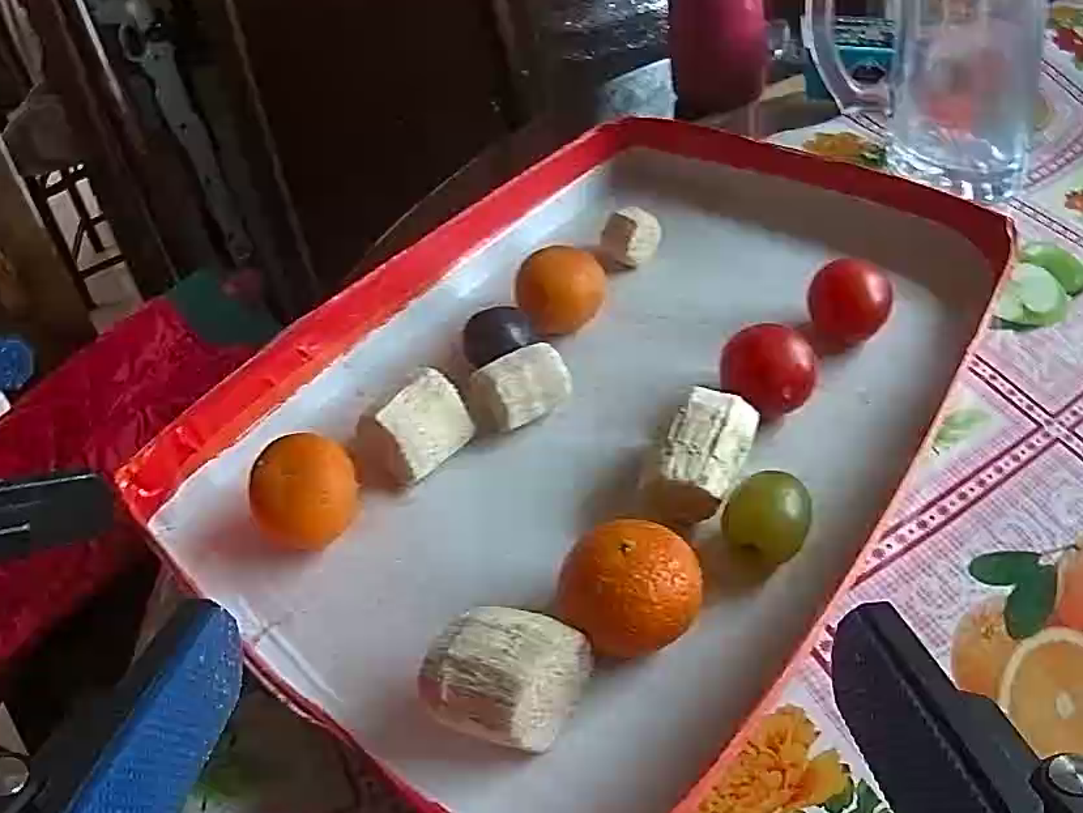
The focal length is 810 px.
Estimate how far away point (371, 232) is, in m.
1.35
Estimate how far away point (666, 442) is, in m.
0.23
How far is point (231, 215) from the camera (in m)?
1.24
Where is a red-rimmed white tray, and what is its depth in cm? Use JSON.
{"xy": [340, 626], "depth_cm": 22.2}
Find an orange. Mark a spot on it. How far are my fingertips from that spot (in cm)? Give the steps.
Where the fingertips would meet: pixel (537, 606), depth ~ 12.9 cm
Orange: pixel (630, 584), depth ~ 18.7 cm
Ahead = object depth - fingertip depth = 18.7 - 12.9 = 5.8 cm
Right of the fingertips ~ 2.2 cm
Down from the fingertips ~ 1.1 cm
Total distance = sqrt(ahead**2 + right**2 + down**2) = sqrt(5.8**2 + 2.2**2 + 1.1**2) = 6.3 cm
